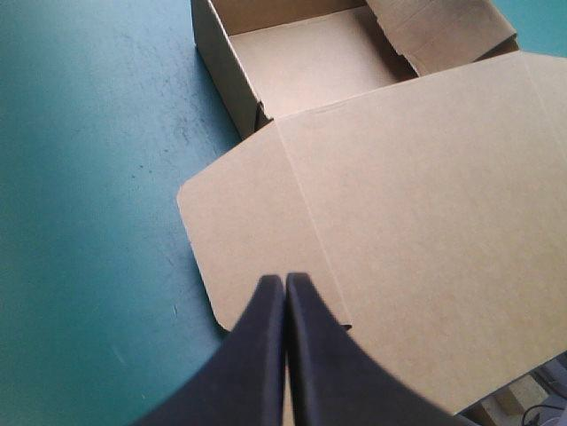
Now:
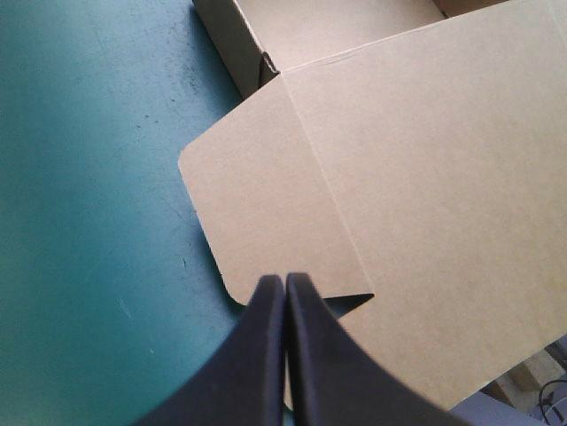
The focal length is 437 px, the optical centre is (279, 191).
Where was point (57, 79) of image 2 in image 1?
[55, 132]
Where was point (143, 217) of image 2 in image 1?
[137, 265]
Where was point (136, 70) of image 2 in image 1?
[131, 122]
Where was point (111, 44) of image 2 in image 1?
[107, 98]
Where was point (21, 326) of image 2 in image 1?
[18, 375]
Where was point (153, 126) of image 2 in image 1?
[147, 176]
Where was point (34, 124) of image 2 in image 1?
[34, 176]
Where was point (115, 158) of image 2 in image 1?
[110, 208]
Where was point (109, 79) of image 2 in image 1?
[105, 131]
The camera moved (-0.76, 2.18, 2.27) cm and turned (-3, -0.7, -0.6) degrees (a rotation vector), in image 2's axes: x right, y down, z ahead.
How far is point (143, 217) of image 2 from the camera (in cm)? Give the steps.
Same point in image 1: (137, 265)
Lens distortion: small
Corrected for the turn = (137, 265) rotated by (3, 0.7, 0.6) degrees = (143, 240)
Parallax in y = 240 - 217 = 23 px
Pixels from centre = 240 - 191 = 49 px
Depth = (focal length · move down - pixels from centre · move ahead) / parallax = (437 · 2.18 - 49 · 2.27) / 23 = (952.66 - 111.23) / 23 = 841.43 / 23 = 36.6 cm
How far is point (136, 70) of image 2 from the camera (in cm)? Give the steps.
Same point in image 1: (131, 122)
Lens distortion: small
Corrected for the turn = (131, 122) rotated by (3, 0.7, 0.6) degrees = (136, 97)
Parallax in y = 97 - 70 = 27 px
Pixels from centre = 97 - 191 = -94 px
Depth = (focal length · move down - pixels from centre · move ahead) / parallax = (437 · 2.18 - (-94) · 2.27) / 27 = (952.66 - (-213.38)) / 27 = 1166.04 / 27 = 43.2 cm
